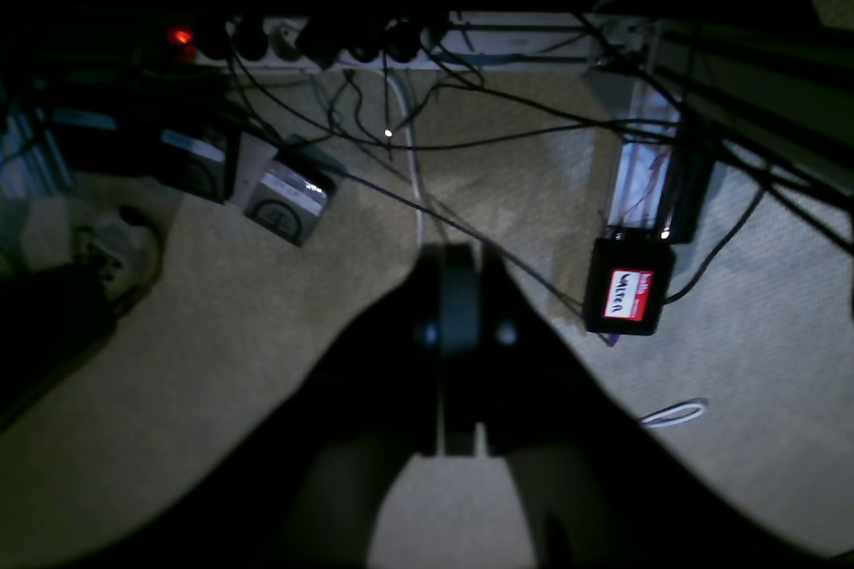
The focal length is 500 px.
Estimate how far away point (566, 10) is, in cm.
45.0
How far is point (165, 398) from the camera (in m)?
0.86
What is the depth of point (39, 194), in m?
0.62
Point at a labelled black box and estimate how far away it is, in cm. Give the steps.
Location: (629, 288)
Opposite edges: (618, 332), (636, 238)
Size in the image = √((636 - 618)² + (332 - 238)²) = 96 px
Actual size ≈ 11.5 cm
Distance from the camera = focal length · actual size / size in the image = 500 · 11.5 / 96 = 59.9 cm
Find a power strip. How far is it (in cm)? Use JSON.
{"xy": [290, 41], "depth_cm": 47.8}
